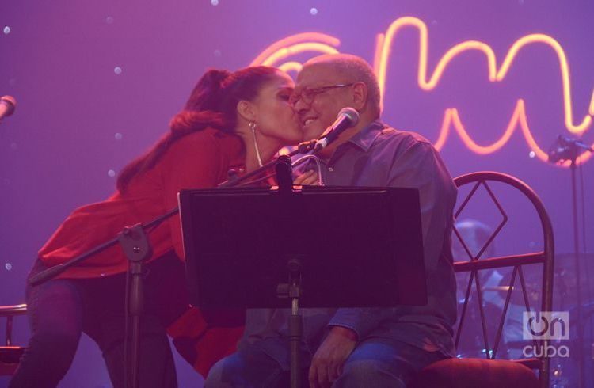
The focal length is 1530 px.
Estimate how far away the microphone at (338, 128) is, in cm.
400.8
